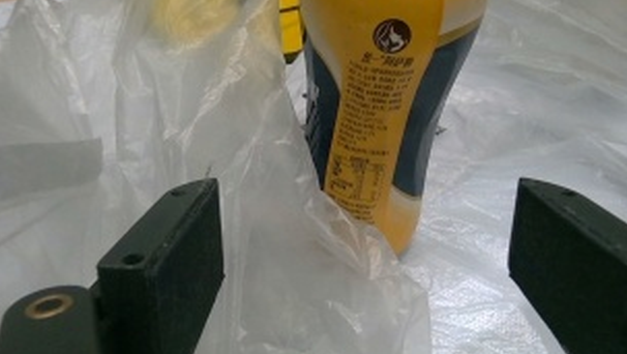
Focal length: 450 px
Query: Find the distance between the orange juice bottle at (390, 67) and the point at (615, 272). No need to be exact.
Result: ~3 inches
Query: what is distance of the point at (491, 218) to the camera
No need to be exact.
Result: ~9 inches
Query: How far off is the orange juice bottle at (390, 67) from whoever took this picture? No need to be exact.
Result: ~5 inches
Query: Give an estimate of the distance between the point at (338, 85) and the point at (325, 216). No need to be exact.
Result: ~2 inches
